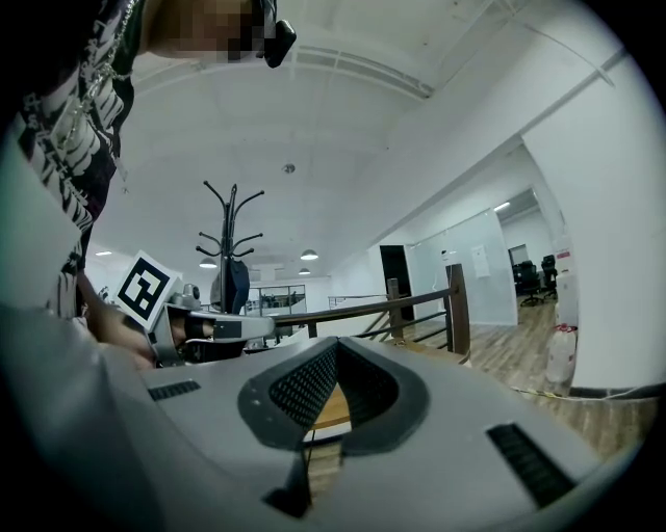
Prompt: Guess how far the spot at pixel (390, 306) is from the lens. Report lengths in m. Roughly is fine. Digits only.
Response: 1.3

Prompt: Locate a coat rack and estimate the distance from the camera (m). Answer 'missing' if you can't see it.
Response: (232, 223), 0.7 m

